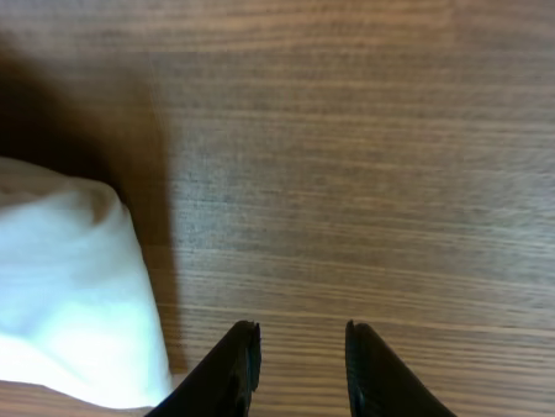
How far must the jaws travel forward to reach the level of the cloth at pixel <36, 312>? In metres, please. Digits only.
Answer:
0.044
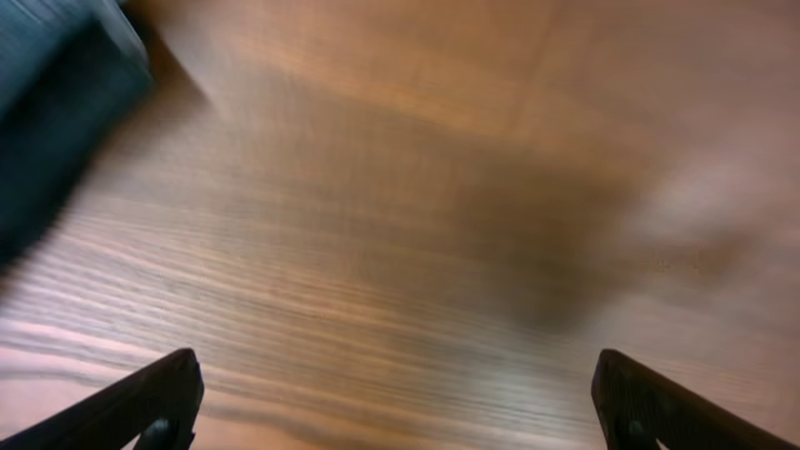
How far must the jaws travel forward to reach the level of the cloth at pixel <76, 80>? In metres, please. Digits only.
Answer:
0.136
